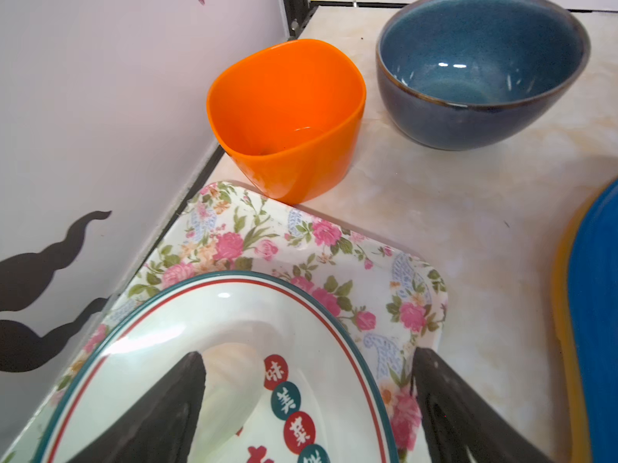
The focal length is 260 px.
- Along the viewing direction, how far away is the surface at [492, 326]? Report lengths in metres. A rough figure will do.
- Maybe 0.17 m.
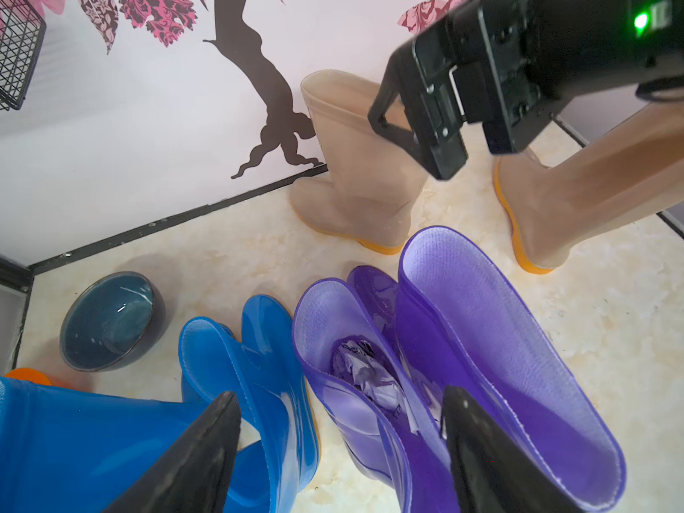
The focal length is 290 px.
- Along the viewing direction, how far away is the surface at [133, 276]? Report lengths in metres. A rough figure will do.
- Maybe 0.45 m.
